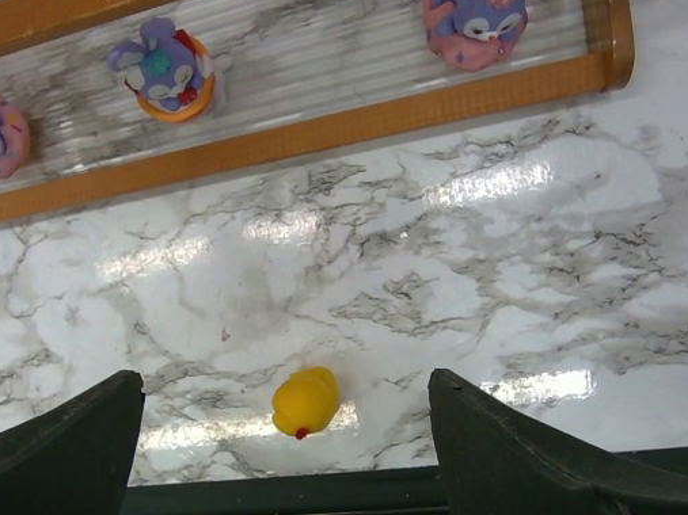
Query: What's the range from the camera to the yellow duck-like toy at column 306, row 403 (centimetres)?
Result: Around 32.9 centimetres
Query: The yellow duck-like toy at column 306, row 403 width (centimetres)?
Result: Around 4.6 centimetres
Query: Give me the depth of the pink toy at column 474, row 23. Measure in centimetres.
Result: Around 27.4 centimetres
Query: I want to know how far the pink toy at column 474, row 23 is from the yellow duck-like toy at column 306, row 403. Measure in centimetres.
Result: Around 23.0 centimetres
